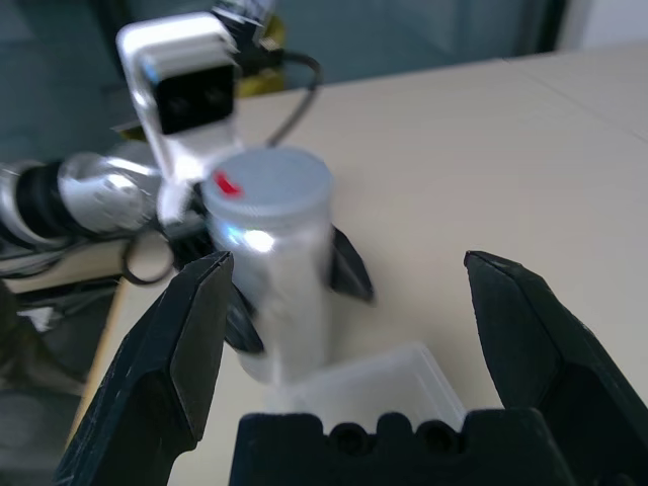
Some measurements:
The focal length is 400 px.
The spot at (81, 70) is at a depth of one thousand eighty-two millimetres.
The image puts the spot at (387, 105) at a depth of six hundred ninety-four millimetres.
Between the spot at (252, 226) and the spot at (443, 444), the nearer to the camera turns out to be the spot at (443, 444).
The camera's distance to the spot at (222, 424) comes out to two hundred sixty-seven millimetres.
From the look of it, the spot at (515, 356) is ninety-three millimetres from the camera.
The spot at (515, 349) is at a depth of ninety-four millimetres.
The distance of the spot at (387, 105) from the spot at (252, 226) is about five hundred ninety-six millimetres.
